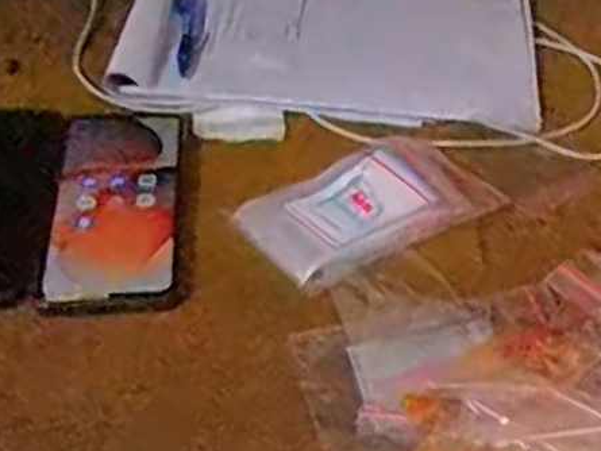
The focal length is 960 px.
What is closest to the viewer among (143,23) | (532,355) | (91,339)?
(532,355)

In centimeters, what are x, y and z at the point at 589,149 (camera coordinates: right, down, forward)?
(20.6, -5.5, 66.8)

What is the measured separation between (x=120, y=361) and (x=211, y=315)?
5.5cm

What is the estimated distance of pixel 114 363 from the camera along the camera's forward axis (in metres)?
0.546

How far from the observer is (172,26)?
743 millimetres

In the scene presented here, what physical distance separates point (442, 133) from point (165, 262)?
221 millimetres

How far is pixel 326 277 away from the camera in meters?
0.555

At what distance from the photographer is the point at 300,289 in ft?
1.803

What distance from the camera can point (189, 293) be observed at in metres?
0.554

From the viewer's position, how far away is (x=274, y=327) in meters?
0.534

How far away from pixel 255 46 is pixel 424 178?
204 millimetres

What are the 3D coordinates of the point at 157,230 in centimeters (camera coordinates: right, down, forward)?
(-8.2, 0.4, 58.0)

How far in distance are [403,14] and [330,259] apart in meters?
0.299

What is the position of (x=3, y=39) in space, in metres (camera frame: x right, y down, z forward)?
(-0.228, -0.143, 0.797)

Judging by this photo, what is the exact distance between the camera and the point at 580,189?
2.059ft

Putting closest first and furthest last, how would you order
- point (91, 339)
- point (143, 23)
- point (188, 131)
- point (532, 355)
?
point (532, 355) < point (91, 339) < point (188, 131) < point (143, 23)

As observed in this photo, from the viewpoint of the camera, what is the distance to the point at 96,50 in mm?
757

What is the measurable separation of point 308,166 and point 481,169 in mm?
115

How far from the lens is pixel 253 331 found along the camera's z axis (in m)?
0.535

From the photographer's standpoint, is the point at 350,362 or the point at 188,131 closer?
the point at 350,362

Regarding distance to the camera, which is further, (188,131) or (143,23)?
(143,23)

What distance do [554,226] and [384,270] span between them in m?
0.123

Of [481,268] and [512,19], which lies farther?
[512,19]
